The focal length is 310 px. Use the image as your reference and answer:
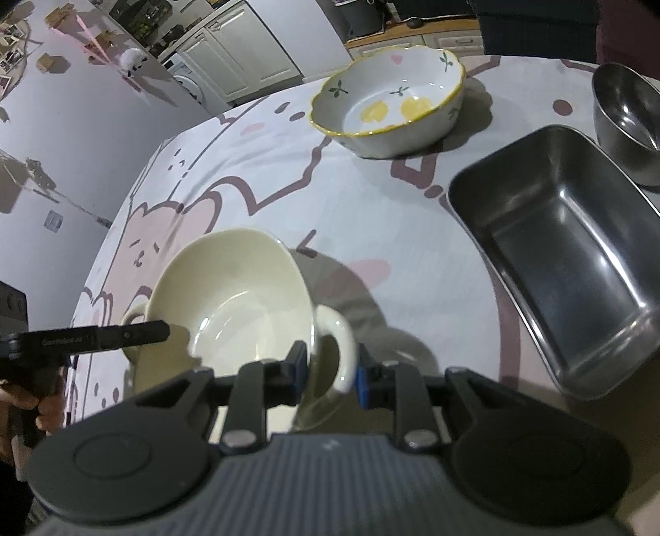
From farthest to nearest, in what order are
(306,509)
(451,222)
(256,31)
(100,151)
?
1. (256,31)
2. (100,151)
3. (451,222)
4. (306,509)

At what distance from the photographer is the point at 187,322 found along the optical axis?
0.224 metres

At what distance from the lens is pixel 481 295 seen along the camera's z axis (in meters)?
0.176

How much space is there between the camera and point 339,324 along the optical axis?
0.133 meters

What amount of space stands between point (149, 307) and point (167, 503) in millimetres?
210

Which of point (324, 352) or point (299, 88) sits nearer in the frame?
point (324, 352)

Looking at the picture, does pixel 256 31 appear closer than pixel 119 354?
No

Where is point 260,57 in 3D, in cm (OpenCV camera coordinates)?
(-51.4, -166.2, 180.4)

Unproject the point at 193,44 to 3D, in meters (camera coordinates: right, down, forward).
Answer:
(-1.080, -1.874, 1.711)

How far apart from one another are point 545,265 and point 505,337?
2.14 inches

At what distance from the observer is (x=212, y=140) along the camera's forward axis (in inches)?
18.71

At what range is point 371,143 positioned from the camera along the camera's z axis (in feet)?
0.782

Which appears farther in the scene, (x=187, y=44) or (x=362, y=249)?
(x=187, y=44)

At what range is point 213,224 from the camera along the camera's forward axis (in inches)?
13.74

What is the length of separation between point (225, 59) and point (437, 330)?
2593mm

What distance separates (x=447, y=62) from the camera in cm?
22.7

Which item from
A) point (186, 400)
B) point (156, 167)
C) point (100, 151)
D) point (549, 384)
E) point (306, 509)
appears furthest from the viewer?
point (100, 151)

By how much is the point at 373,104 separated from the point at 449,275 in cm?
21.8

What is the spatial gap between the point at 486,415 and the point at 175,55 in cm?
296.1

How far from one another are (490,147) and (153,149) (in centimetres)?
105.6

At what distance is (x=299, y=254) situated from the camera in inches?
10.26

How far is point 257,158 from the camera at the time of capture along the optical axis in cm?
36.4

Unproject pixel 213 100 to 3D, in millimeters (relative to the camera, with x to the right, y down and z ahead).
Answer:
(-1074, -1667, 2333)
